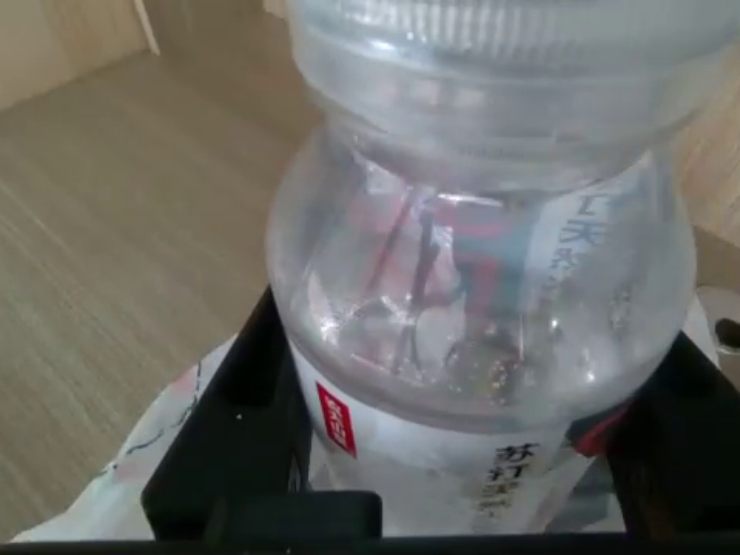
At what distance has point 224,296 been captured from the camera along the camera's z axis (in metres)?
0.318

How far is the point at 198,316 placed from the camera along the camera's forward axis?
30.9 centimetres

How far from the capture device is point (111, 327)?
0.999ft

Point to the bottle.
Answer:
(494, 293)

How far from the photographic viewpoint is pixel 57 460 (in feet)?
0.852

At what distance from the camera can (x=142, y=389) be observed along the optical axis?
281mm

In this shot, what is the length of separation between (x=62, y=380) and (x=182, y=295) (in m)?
0.079

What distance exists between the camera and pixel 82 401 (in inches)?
10.93

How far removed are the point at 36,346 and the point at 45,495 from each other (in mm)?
90

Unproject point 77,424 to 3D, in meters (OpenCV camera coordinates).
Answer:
(-0.155, 0.078, 0.270)

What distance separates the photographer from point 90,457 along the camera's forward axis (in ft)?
0.854

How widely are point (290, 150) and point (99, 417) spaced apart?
23.1cm

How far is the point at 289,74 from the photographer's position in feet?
1.507

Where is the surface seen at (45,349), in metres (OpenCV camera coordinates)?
(-0.188, 0.042, 0.297)

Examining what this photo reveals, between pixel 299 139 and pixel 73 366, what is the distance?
0.229 m
